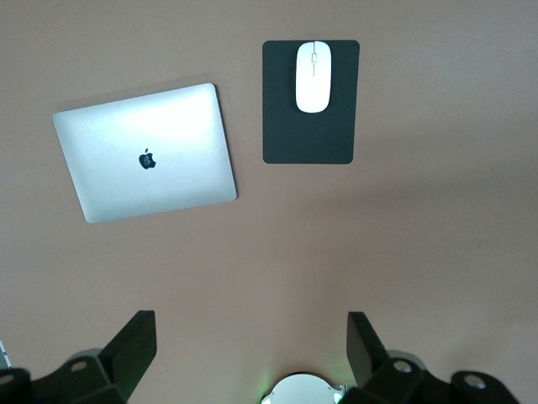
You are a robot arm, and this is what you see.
What's the real length of the mouse, longest dimension? (in centimeters) A rough figure will do. Return JSON. -> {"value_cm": 11}
